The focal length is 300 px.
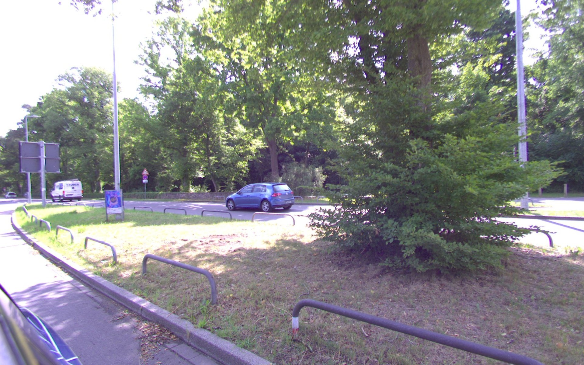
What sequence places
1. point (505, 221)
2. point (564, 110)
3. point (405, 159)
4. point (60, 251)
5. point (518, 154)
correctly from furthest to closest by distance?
point (564, 110) → point (60, 251) → point (405, 159) → point (518, 154) → point (505, 221)

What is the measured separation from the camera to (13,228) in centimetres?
1239

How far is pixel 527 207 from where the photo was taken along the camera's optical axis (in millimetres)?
4251

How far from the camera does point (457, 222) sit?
4091 millimetres

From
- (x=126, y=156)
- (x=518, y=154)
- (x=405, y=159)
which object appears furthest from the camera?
(x=126, y=156)

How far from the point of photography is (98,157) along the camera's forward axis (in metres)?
45.4

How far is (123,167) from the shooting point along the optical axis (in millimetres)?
44760

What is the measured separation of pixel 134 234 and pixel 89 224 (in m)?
4.20

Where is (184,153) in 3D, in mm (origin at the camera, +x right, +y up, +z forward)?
(-12830, 3419, 37961)

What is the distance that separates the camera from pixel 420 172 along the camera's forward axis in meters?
3.83

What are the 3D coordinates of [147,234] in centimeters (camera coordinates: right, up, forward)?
(-384, -142, 832)

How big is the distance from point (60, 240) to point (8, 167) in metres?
93.5

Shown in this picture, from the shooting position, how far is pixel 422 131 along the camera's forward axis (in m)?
4.59

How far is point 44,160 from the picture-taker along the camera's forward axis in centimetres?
2280

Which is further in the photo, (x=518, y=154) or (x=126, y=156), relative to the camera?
(x=126, y=156)

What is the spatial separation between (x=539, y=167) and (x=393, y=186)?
1.87 m

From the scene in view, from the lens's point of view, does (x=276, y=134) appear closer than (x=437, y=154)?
No

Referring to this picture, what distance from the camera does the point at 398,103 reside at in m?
4.42

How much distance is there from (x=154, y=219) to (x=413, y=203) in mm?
10570

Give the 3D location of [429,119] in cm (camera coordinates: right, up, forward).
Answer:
(213, 91, 457)

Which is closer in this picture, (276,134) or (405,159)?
(405,159)

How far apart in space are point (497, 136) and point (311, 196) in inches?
865

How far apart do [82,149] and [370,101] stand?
54290mm
